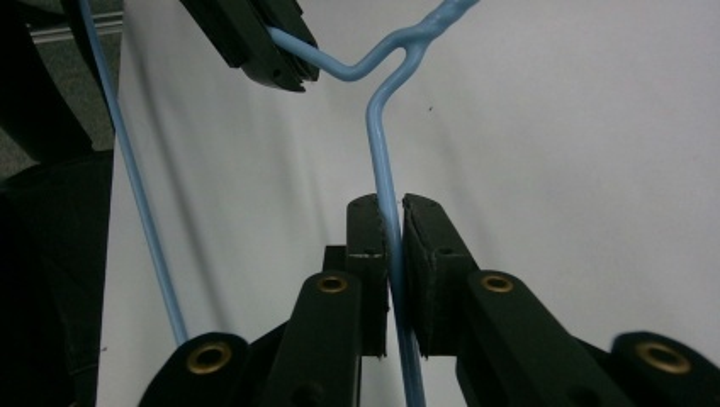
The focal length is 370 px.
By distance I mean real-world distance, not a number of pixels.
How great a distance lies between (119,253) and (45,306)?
0.122 meters

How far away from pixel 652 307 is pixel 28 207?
1.196 feet

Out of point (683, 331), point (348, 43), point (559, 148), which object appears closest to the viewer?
point (683, 331)

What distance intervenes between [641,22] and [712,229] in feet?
0.436

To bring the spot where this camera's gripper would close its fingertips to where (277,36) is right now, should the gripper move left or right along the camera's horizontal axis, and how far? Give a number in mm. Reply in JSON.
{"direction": "left", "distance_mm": 34}

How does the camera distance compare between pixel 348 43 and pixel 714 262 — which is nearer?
pixel 714 262

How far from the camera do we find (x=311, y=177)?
16.9cm

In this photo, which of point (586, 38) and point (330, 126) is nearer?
point (330, 126)

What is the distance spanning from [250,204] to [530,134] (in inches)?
5.45

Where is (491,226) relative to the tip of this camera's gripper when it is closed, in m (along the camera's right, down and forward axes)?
(0.049, 0.001, 0.048)

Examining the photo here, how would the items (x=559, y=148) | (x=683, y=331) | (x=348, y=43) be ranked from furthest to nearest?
(x=348, y=43)
(x=559, y=148)
(x=683, y=331)

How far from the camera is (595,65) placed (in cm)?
20.2

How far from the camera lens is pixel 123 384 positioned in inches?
5.19

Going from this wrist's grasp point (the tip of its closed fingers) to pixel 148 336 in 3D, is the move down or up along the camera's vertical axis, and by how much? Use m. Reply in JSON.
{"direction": "down", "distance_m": 0.042}

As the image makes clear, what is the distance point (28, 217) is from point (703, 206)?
390mm

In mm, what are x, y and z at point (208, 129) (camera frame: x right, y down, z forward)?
(-74, -37, 180)

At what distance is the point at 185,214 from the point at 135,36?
12.1cm

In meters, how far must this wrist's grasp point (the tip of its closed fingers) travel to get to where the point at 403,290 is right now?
0.029

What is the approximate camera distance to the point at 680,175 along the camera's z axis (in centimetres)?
17.2

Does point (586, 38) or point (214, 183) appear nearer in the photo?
point (214, 183)

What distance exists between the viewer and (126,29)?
0.685 feet

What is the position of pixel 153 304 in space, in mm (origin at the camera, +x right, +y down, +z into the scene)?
(-81, 39, 144)

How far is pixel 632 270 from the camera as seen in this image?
15.2cm

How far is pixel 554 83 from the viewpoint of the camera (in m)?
0.196

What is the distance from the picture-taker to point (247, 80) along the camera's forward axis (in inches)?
7.63

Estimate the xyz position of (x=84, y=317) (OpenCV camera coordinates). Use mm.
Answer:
(-170, 71, 227)

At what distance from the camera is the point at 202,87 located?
191mm
